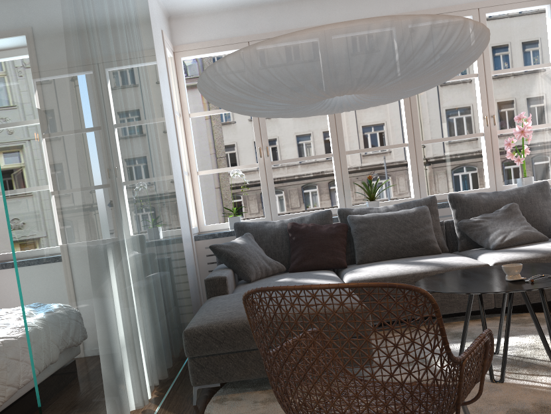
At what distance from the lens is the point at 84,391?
1.98m

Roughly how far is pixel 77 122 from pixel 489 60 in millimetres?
4204

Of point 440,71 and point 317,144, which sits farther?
point 317,144

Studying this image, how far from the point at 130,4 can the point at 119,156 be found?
4.41 ft

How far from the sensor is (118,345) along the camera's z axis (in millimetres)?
2452

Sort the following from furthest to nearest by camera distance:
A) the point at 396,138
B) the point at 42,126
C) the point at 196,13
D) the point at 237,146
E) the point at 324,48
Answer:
1. the point at 237,146
2. the point at 396,138
3. the point at 196,13
4. the point at 324,48
5. the point at 42,126

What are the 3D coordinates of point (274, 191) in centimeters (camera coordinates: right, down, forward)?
(-1, -14, 544)

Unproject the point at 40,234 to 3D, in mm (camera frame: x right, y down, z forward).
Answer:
(-741, 86, 1828)

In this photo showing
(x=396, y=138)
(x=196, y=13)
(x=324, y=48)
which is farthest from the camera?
(x=396, y=138)

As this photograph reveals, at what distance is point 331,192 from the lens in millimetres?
59970

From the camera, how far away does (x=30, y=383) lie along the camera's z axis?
309cm

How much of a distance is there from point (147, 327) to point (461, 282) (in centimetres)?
161

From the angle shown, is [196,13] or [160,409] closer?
[160,409]

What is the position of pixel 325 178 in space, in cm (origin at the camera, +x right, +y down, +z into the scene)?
(504, -282, 6019)

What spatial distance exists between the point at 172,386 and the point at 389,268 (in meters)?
1.72

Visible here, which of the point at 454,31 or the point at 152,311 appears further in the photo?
the point at 152,311

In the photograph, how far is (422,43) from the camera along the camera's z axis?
250cm

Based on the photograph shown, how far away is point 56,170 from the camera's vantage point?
6.75 ft

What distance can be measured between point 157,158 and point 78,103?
1.54 m

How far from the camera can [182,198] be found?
15.7ft

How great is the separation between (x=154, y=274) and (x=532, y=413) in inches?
81.6

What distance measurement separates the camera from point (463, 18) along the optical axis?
100 inches

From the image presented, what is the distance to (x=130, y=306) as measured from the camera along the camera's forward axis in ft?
8.97
